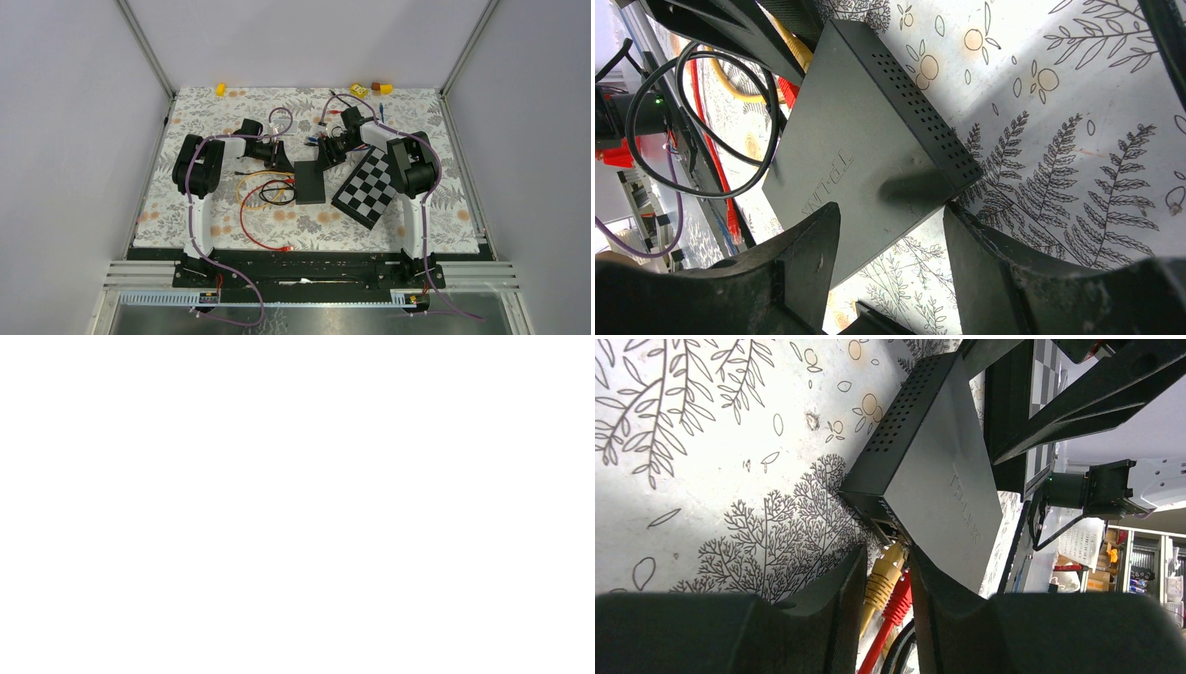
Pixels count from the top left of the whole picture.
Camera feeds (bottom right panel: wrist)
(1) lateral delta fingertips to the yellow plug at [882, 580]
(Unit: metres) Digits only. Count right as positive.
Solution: -0.002
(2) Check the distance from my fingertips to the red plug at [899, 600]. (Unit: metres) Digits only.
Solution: 0.031
